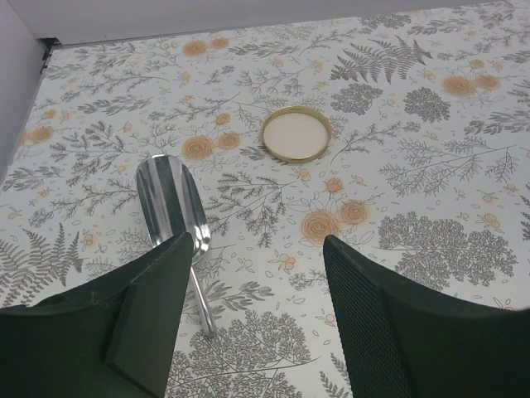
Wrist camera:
Input: Which side of the fingers is the round gold lid on, and how far over?
Output: 4.6 centimetres right or so.
Input: How far to the left or right of where the gripper is pointing is the metal scoop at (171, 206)?
Output: 8.7 centimetres left, approximately.
Input: Along the tool's pointing axis, how far past the tip is the flowered table cover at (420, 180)?
Output: Looks like 17.2 centimetres.
Input: What is the remaining forward travel for the fingers to reach the round gold lid?
Output: Roughly 24.8 centimetres.
Input: Align with the flowered table cover: left or right?
Output: I'd say right.
Input: How far is the metal scoop beyond where the jaws currently end, along the gripper axis?
Output: 12.3 centimetres forward.
